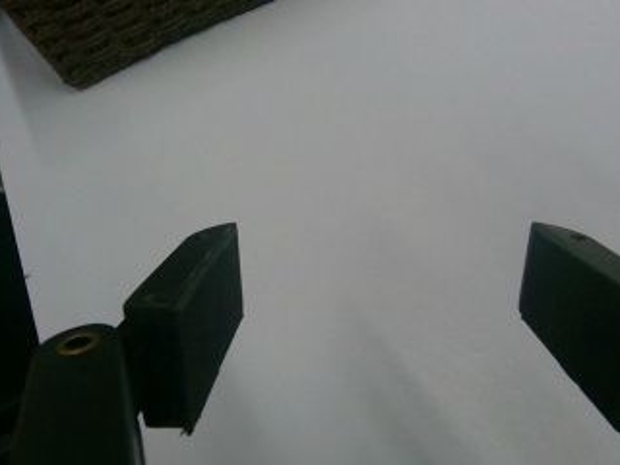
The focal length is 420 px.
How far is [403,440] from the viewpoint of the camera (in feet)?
0.553

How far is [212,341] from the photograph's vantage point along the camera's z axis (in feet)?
0.270

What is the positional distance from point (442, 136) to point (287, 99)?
0.352ft

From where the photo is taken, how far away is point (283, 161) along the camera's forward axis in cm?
25.9

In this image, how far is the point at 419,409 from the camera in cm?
17.3

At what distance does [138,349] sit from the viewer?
0.071 meters

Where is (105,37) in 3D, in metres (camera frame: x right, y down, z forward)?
(-0.148, -0.142, 0.317)

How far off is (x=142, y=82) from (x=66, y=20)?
5.8 centimetres

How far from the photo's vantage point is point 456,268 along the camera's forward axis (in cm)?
20.2

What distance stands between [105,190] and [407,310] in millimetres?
201

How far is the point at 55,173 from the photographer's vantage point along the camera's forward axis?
0.291m

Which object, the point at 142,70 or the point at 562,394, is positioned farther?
the point at 142,70

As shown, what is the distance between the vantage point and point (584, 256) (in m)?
0.078

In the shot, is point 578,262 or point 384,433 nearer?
point 578,262

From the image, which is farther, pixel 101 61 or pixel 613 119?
pixel 101 61

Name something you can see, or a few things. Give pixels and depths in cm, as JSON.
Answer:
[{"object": "basket", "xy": [115, 30], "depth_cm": 31.6}]

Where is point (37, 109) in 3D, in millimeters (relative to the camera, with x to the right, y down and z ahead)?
(-202, -92, 329)

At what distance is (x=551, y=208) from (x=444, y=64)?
126 mm
